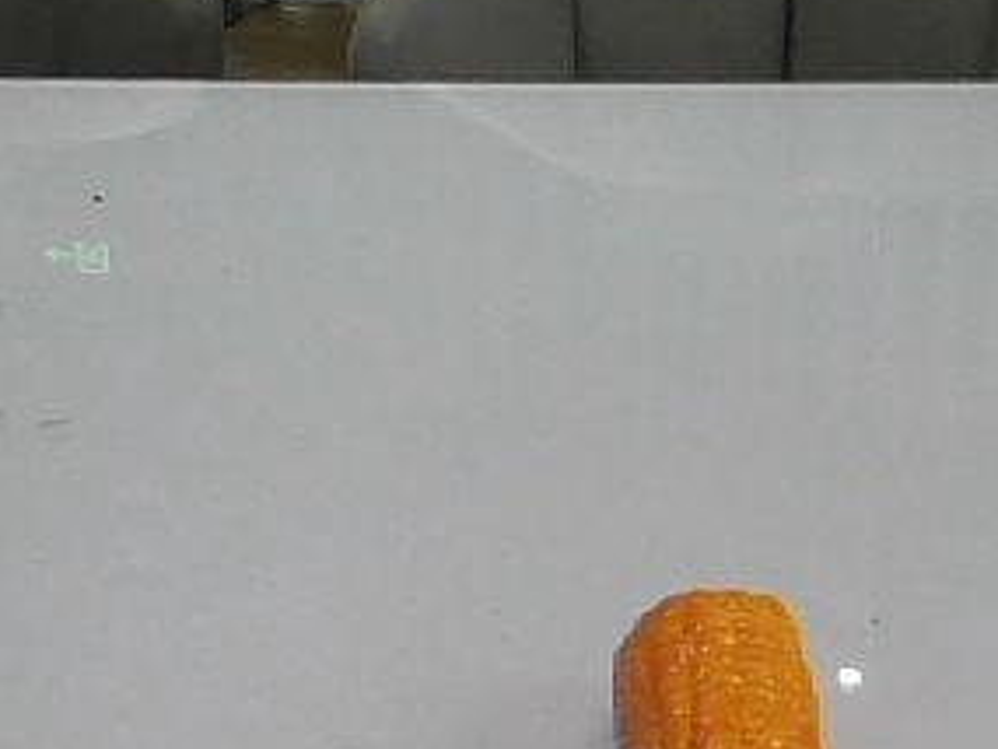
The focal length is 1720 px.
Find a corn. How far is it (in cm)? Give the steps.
Location: (723, 715)
Edge pixels: (616, 745), (822, 721)
Size in the image = sqrt((822 - 616)^2 + (745 - 721)^2) = 207 px
Physical size: about 4.3 cm
Distance from the camera = focal length * physical size / size in the image = 1720 * 4.3 / 207 = 35.7 cm
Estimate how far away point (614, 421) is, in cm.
55.4
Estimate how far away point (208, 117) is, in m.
0.84
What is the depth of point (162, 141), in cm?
81.3
